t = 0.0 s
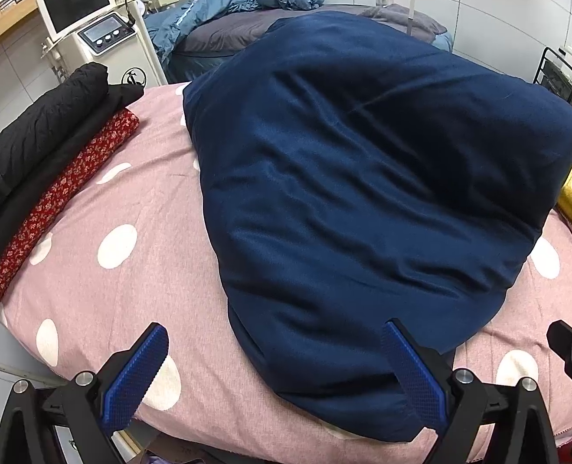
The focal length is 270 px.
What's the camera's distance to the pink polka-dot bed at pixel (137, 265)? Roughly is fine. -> 31 cm
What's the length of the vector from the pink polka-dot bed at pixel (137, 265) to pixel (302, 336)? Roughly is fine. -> 25 cm
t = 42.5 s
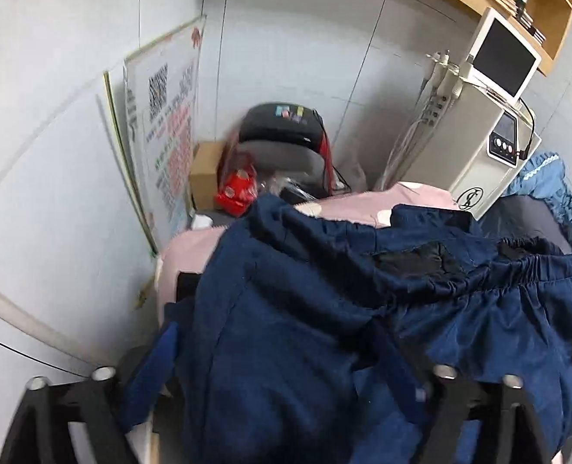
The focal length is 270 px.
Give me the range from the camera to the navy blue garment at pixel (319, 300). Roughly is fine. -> 12 cm
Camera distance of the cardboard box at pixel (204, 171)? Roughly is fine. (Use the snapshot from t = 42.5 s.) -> 119 cm
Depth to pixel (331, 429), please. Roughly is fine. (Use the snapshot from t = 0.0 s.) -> 19 cm
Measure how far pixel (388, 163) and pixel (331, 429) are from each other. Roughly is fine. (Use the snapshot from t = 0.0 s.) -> 23 cm
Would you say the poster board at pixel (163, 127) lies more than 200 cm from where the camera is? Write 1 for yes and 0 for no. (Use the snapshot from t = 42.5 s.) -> 0
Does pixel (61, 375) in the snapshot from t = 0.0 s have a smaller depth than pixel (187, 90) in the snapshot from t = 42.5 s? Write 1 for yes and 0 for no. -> 1
